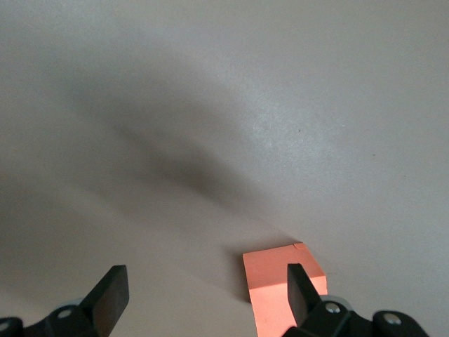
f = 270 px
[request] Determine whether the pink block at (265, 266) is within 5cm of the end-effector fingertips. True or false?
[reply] False.
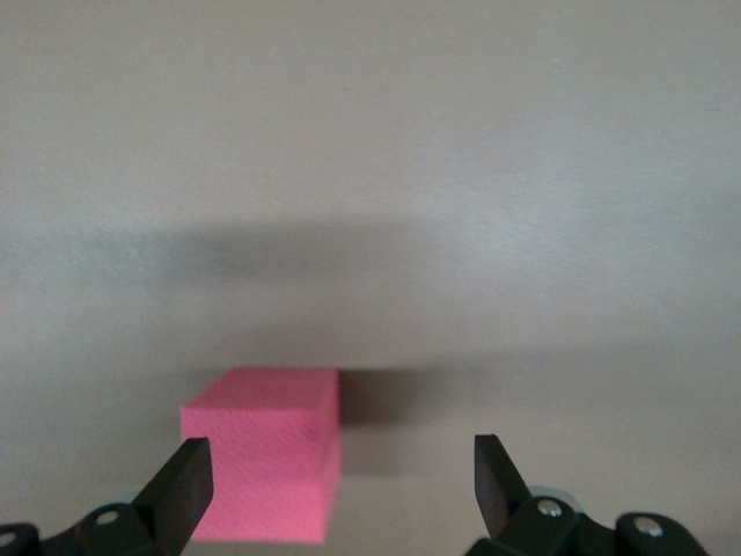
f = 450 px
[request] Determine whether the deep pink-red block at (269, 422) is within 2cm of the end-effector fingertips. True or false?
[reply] False.
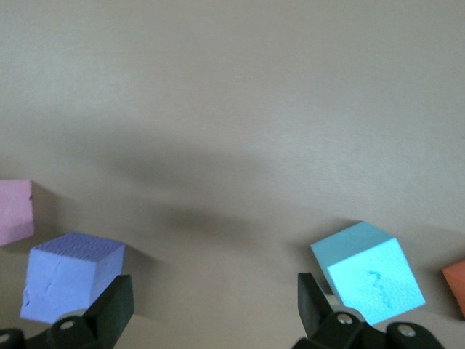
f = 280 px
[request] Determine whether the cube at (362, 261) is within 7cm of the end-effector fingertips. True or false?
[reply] False.
